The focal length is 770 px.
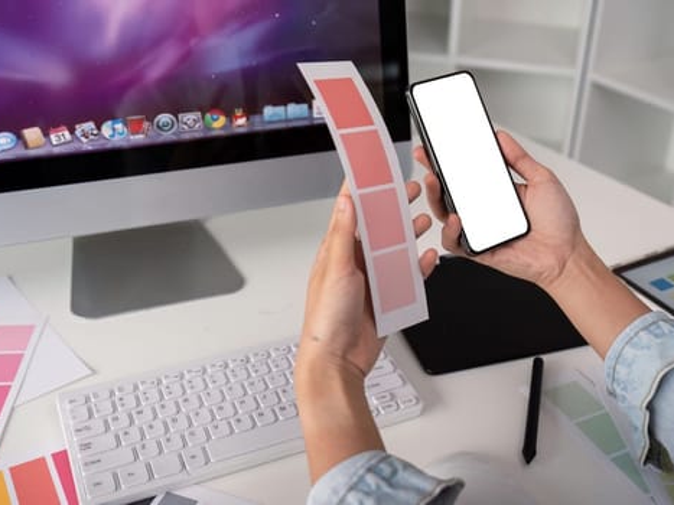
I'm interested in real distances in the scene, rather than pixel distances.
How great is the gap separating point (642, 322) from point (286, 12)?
1.44ft

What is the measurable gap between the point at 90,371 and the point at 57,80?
27cm

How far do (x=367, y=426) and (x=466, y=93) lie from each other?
36cm

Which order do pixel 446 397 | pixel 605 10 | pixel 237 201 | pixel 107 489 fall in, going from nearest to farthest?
pixel 107 489 < pixel 446 397 < pixel 237 201 < pixel 605 10

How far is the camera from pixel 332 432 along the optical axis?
54 centimetres

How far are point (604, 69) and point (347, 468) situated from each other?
1.54 meters

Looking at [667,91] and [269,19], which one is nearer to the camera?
[269,19]

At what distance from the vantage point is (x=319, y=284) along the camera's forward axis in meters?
0.63

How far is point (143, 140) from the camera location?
2.44 ft

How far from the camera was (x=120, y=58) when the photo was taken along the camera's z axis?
2.33ft

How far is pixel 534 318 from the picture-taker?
77 centimetres

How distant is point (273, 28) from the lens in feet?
2.45

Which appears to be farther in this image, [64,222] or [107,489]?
[64,222]

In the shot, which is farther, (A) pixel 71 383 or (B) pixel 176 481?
(A) pixel 71 383

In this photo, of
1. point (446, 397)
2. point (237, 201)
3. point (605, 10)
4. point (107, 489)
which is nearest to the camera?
point (107, 489)

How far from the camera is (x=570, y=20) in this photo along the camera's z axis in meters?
2.01

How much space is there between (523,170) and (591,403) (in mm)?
255

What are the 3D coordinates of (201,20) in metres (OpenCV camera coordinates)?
(-0.13, -0.22, 0.72)

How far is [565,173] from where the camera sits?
3.65ft

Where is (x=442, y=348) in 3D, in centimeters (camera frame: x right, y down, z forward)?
(10, 9, 73)

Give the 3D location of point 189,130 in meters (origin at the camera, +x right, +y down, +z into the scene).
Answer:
(-0.14, -0.12, 0.76)

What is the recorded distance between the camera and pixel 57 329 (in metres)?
0.78

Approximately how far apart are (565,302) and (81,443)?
0.45m
